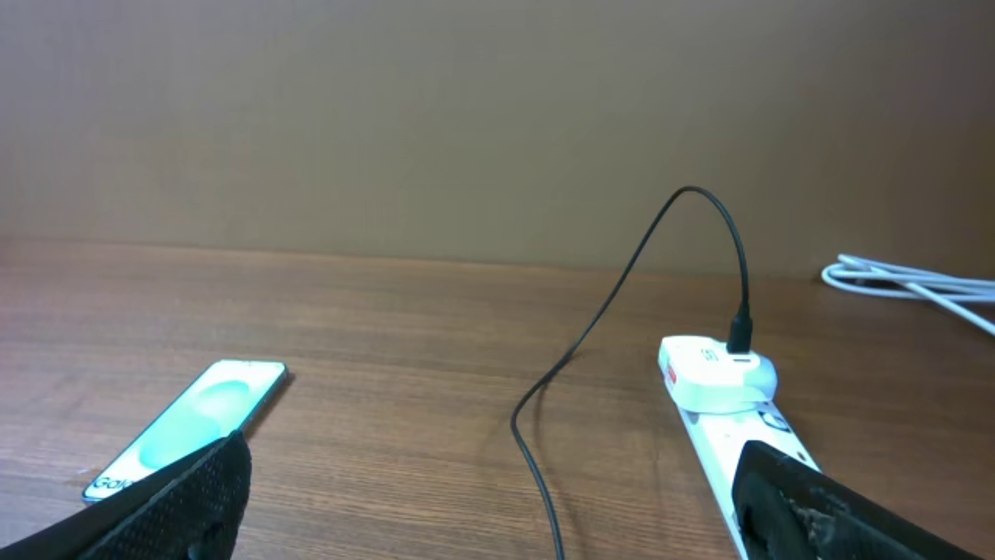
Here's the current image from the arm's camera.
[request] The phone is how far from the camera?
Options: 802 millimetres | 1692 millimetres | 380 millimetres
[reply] 380 millimetres
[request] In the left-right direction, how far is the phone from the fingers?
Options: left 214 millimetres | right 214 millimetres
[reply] left 214 millimetres
